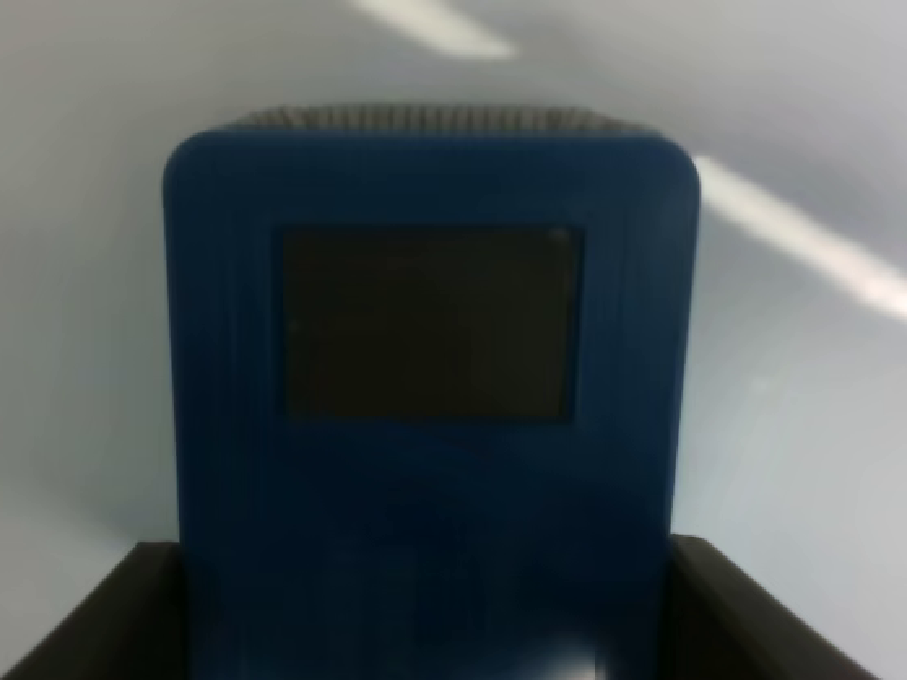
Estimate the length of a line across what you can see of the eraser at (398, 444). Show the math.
Real size ~ 5.3 cm
Edges: (176, 444), (675, 444)
Size in pixels = 675 - 176 = 499 px
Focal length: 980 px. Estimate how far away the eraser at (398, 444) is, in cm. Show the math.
Distance = focal length * real size / size in pixels = 980 * 5.3 / 499 = 10.4 cm
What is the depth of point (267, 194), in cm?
9.8
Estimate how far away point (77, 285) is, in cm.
13.0
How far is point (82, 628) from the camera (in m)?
0.096
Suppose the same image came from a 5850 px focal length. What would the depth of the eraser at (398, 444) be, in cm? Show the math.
Distance = focal length * real size / size in pixels = 5850 * 5.3 / 499 = 62.1 cm
